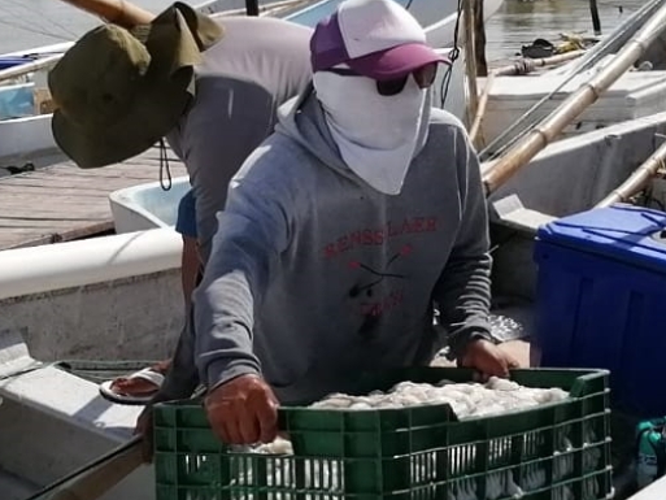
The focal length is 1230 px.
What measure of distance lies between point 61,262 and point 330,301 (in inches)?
58.0

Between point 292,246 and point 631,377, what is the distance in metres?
2.07

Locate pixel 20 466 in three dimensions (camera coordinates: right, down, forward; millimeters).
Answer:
(-971, 673, 3801)

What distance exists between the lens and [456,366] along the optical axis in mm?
2849

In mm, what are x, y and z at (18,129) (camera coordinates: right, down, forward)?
(-2468, -948, 9553)

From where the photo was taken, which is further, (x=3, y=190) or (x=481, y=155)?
(x=3, y=190)

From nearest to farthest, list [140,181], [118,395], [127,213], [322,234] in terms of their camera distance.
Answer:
[322,234]
[118,395]
[127,213]
[140,181]

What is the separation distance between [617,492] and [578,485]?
4.73ft

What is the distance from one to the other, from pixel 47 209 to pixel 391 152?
4.55 metres

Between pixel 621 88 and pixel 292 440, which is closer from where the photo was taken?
pixel 292 440

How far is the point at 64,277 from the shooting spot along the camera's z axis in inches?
157

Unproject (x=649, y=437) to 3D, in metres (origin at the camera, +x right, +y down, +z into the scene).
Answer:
(0.97, 0.57, 3.80)

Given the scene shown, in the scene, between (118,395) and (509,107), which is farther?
(509,107)

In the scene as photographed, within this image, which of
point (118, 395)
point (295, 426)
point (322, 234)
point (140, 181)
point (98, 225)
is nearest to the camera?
point (295, 426)

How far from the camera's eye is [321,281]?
8.99ft

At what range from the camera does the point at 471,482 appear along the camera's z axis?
7.61ft

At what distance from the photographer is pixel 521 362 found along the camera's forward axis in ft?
9.75

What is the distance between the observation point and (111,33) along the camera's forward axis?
10.7ft

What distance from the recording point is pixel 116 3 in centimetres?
417

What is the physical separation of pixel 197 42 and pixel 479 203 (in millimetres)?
1046

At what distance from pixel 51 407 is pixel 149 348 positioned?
1044 millimetres

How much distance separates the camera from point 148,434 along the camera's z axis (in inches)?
112

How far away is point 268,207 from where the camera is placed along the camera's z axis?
2537 mm
